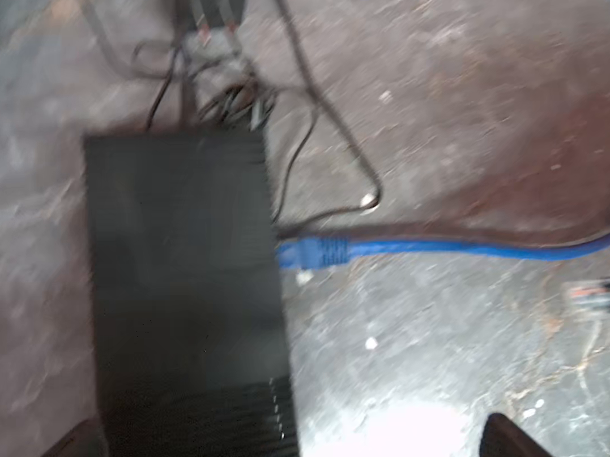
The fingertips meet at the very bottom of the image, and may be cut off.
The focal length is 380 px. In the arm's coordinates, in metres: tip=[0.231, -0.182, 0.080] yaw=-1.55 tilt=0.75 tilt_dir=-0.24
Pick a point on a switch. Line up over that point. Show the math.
Switch: pixel (188, 295)
Where the gripper would land: (259, 405)
Gap right in the image ≈ -0.027 m
Gap up in the image ≈ 0.036 m
Image right, in the arm's axes = (cos(yaw), sin(yaw)) = (cos(-1.55), sin(-1.55)) = (0.021, -1.000)
Image up, in the arm's axes = (-sin(yaw), cos(yaw)) = (1.000, 0.021)
Move = gap right × image right + gap up × image up = -0.027 × (0.021, -1.000) + 0.036 × (1.000, 0.021) = (0.035, 0.028) m
New position = tip + move = (0.231, -0.182) + (0.035, 0.028) = (0.266, -0.154) m
Length of the move = √(0.035² + 0.028²) = 0.045 m
Lined up before the move (within 0.02 m)? 0.045 ≥ 0.02, so no
